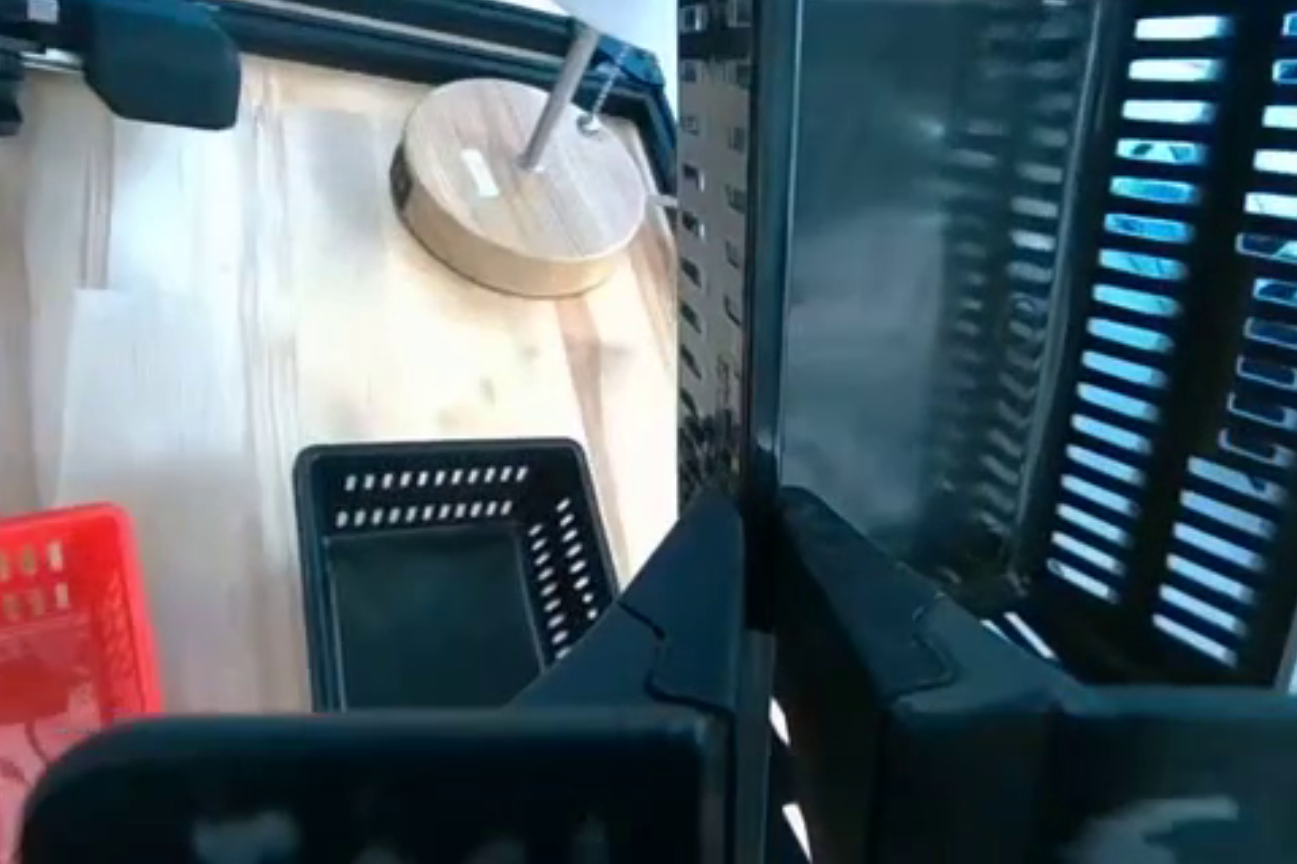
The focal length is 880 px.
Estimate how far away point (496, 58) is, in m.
0.559
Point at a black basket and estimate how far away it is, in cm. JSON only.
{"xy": [450, 534], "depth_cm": 38.5}
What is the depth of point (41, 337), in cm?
35.4
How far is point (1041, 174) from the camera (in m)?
0.198
